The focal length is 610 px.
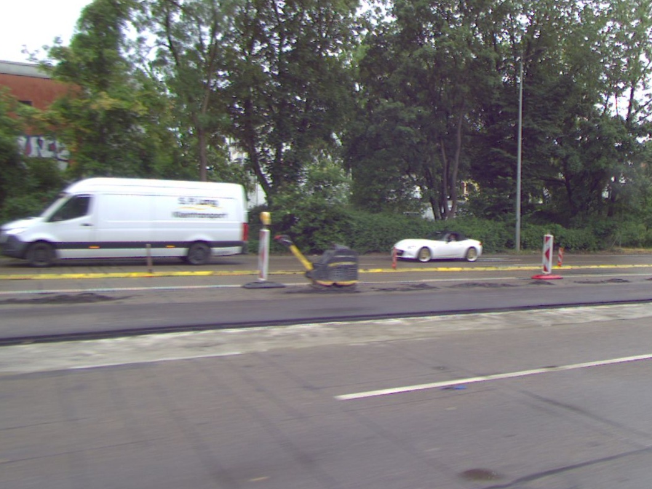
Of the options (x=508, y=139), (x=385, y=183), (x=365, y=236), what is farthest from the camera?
(x=508, y=139)

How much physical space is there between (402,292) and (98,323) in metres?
5.79

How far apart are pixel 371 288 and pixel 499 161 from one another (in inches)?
868

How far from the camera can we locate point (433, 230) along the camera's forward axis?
28.0 metres

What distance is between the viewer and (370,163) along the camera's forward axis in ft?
94.1

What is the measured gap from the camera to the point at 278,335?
847cm

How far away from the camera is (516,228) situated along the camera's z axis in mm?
29749

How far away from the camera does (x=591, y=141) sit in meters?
30.6

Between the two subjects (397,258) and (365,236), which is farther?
(365,236)

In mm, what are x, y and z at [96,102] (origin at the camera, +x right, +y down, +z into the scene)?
(-7552, -4547, 21058)

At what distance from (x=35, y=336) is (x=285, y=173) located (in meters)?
19.0

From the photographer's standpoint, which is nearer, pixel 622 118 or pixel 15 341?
pixel 15 341

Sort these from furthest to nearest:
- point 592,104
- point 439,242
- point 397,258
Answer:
point 592,104 → point 439,242 → point 397,258

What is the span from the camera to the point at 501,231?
29.4m

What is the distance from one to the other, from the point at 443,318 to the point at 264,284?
16.5 ft

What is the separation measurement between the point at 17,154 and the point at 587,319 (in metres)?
21.2

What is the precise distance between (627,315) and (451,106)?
21846mm

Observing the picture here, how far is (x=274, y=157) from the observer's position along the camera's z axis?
2657 cm

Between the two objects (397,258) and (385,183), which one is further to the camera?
(385,183)

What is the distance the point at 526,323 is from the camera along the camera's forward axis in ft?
29.7

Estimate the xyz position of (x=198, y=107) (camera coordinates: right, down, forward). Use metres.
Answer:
(-4.99, -5.28, 24.83)

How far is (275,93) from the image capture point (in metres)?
25.2

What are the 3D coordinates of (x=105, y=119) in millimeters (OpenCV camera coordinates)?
(-8026, -4437, 23296)
